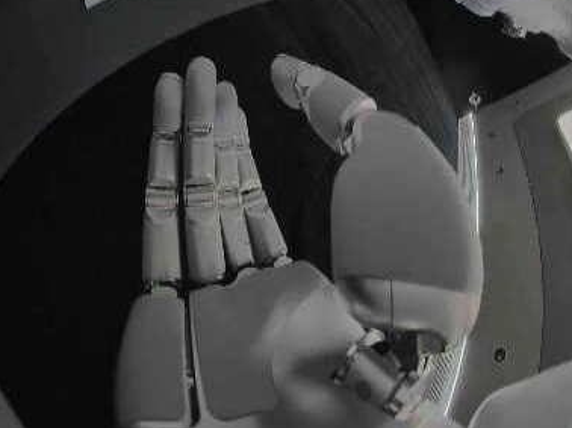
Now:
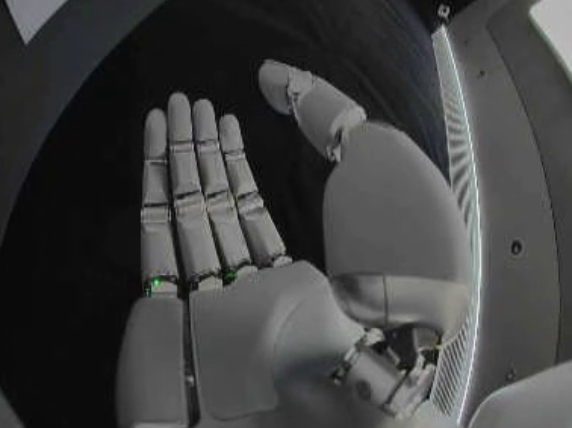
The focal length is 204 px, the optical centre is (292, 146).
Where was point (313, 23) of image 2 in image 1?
[349, 78]
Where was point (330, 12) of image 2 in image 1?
[367, 72]
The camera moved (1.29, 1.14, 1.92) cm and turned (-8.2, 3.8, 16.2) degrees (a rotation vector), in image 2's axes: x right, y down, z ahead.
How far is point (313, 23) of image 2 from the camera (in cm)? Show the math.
Match in image 1: (349, 78)
Lens distortion: too large to triangulate
Depth by eye: about 107.5 cm
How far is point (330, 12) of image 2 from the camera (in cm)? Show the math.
Match in image 1: (367, 72)
Lens distortion: too large to triangulate
Depth by eye: about 117.5 cm
